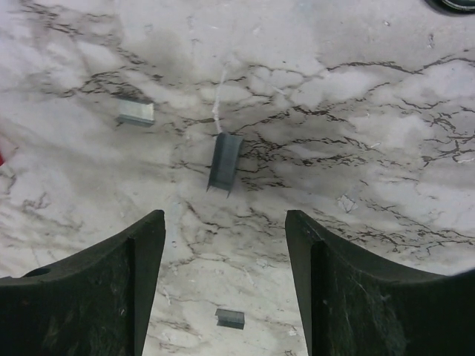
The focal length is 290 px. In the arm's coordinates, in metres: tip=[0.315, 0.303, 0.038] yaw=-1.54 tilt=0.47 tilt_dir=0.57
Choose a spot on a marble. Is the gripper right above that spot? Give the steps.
Marble: pixel (346, 96)
Where the gripper would land: (235, 194)
Error right in the image ≈ 0.051 m
Error up in the image ≈ 0.058 m
Image right, in the arm's axes = (cos(yaw), sin(yaw)) = (cos(-1.54), sin(-1.54)) = (0.031, -1.000)
Image up, in the arm's axes = (-sin(yaw), cos(yaw)) = (1.000, 0.031)
Move = error right · image right + error up · image up = 0.051 · (0.031, -1.000) + 0.058 · (1.000, 0.031) = (0.060, -0.049) m
Goal = tip + move = (0.315, 0.303) + (0.060, -0.049) = (0.375, 0.254) m
Length of the move = √(0.060² + (-0.049)²) = 0.077 m
Lined up (within 0.02 m)? 0.077 ≥ 0.02, so no
